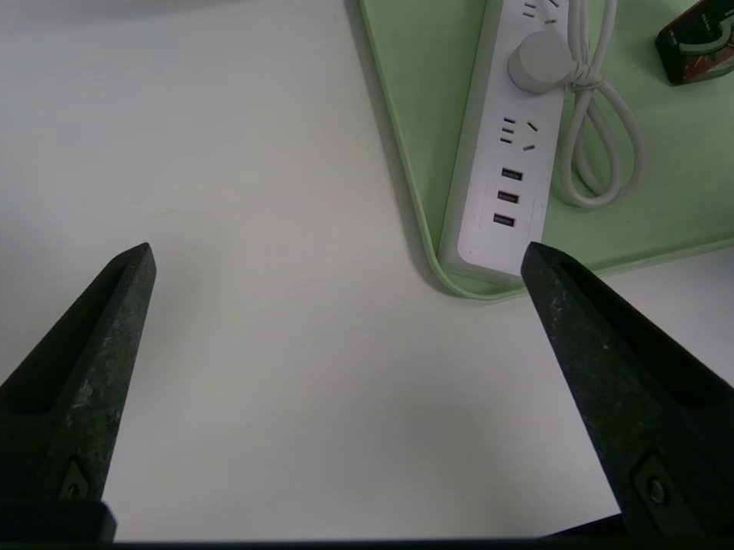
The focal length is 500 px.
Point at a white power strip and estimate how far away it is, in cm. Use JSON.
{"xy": [510, 128], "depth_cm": 28.9}
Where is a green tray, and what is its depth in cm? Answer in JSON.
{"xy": [707, 203], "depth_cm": 32.5}
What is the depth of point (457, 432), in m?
0.29
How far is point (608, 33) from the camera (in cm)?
29.4
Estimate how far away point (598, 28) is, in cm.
33.7
